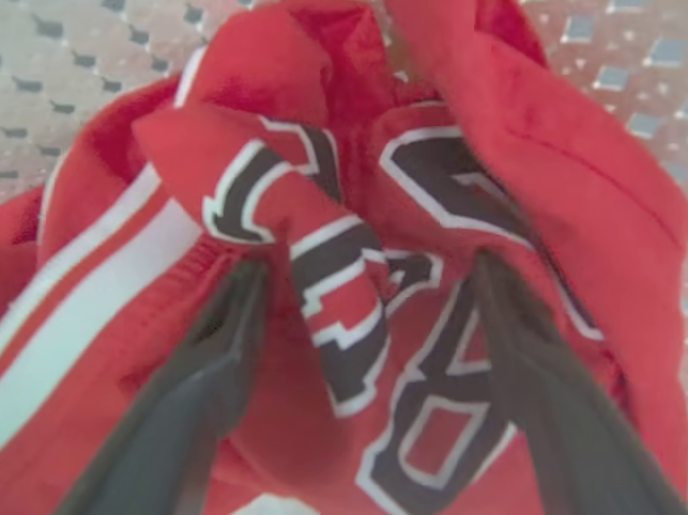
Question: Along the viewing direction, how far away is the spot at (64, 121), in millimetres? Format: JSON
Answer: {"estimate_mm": 136}

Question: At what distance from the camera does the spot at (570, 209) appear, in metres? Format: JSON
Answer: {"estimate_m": 0.097}

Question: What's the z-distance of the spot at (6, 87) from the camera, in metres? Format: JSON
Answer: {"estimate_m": 0.115}

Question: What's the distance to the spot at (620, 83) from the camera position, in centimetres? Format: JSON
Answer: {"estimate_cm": 12.2}

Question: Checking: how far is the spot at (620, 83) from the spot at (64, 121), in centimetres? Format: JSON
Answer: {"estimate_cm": 13.7}

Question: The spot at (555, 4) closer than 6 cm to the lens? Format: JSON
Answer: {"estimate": false}

